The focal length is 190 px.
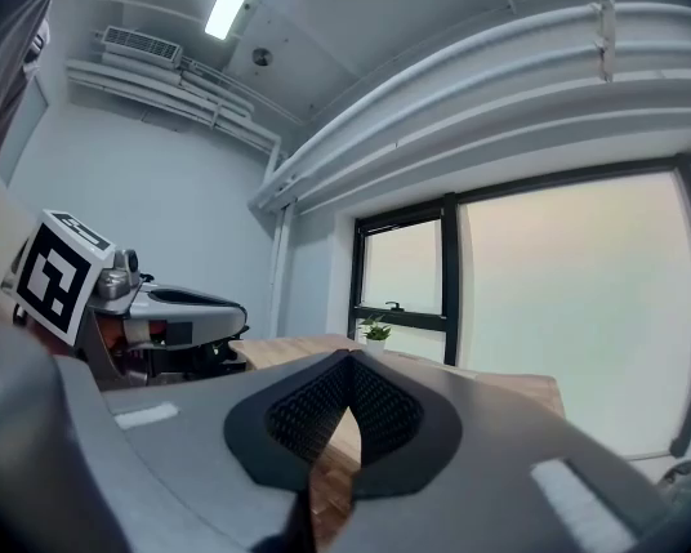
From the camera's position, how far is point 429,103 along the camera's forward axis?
703 millimetres

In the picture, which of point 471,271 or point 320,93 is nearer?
point 471,271

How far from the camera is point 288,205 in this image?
202.5cm

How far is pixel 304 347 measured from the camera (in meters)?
1.074

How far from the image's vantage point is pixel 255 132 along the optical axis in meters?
1.778

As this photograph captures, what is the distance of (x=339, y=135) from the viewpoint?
39.25 inches

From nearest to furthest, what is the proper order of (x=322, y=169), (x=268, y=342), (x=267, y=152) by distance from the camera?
1. (x=268, y=342)
2. (x=322, y=169)
3. (x=267, y=152)

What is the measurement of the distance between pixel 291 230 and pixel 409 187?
1489mm

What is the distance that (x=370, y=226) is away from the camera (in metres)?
1.731

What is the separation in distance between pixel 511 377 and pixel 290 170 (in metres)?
1.851

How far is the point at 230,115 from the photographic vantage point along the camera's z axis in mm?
1508

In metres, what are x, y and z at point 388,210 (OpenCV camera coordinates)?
(0.371, -0.565, 1.595)

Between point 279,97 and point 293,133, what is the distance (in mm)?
527

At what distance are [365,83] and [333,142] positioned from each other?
1.239m

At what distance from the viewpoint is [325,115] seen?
1938 mm

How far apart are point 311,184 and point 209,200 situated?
4.019 feet

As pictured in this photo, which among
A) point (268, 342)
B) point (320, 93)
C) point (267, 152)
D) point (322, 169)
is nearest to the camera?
point (268, 342)

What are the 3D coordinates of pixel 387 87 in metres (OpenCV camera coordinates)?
(0.189, -0.886, 0.662)

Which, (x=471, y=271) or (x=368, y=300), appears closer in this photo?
(x=471, y=271)

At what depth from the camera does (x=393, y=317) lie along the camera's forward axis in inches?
58.43

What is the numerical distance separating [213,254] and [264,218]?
0.750 metres

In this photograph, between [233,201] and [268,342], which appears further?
[233,201]

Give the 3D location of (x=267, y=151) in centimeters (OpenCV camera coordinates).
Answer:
(-97.1, -150.1, 202.2)
